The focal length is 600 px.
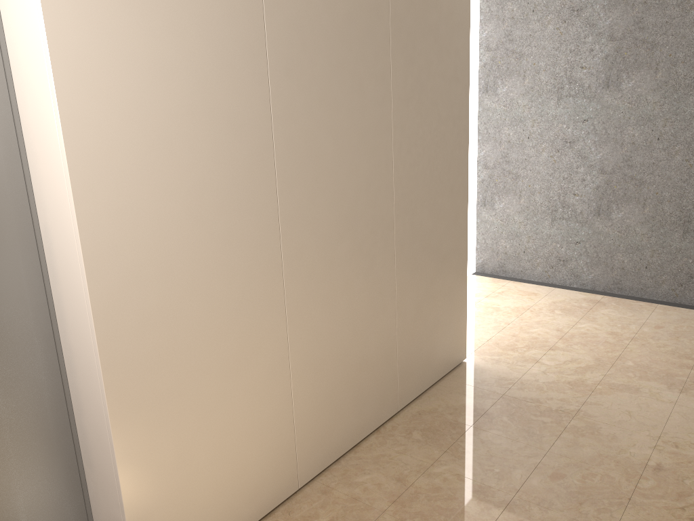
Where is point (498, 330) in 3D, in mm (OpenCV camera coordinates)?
(1084, 502, 4302)

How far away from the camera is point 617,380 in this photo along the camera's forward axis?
11.5ft

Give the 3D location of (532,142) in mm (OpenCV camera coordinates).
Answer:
(1567, -1000, 5081)

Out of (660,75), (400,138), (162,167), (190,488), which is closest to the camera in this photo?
(162,167)

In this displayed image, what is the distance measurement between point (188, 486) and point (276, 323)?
67 centimetres

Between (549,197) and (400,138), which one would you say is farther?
(549,197)

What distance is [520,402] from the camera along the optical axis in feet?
10.9

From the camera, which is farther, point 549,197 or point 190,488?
point 549,197

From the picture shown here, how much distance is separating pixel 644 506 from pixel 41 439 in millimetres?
2299

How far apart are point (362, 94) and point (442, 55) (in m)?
0.74

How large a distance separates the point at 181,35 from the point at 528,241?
4.07m

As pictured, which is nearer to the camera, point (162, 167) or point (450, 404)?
point (162, 167)

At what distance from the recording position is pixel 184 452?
6.89 feet

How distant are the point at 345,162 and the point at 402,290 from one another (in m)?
0.83

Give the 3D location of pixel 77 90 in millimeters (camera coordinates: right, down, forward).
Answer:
(-732, -462, 1634)

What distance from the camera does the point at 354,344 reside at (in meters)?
2.83

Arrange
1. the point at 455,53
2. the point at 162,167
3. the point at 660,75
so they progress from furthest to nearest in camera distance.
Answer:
the point at 660,75 > the point at 455,53 > the point at 162,167

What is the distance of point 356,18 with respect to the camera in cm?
253

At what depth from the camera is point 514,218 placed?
5338 millimetres

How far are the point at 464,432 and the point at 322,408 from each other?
2.67 feet

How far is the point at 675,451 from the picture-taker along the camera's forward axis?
2.82 meters

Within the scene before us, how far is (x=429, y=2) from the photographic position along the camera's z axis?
2960mm

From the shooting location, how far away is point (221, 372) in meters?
2.19
